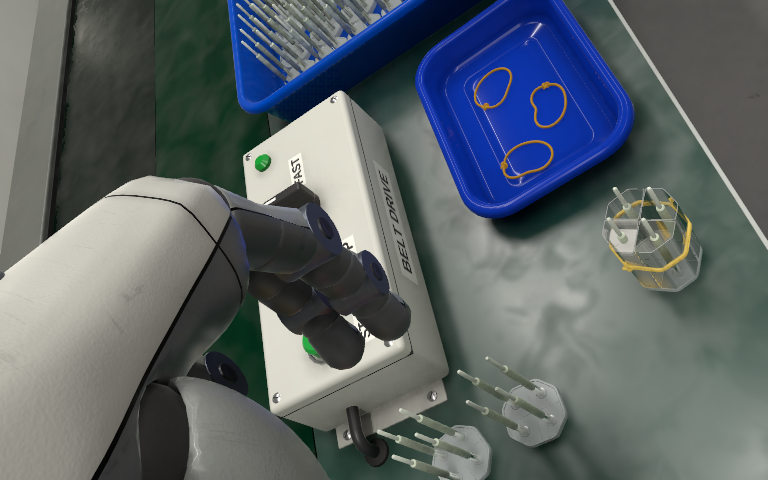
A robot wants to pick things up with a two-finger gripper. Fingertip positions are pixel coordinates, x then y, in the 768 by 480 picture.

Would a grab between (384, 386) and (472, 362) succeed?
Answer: No

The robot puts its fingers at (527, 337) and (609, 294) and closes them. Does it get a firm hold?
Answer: No

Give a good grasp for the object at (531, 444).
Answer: [[481, 438], [526, 354]]

